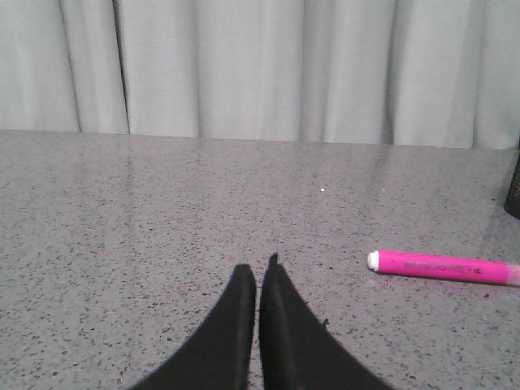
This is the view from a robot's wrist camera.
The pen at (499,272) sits 11.5 in from the camera.
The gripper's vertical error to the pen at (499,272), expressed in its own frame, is 3.7 in down.
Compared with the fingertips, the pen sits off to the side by 6.9 in to the right.
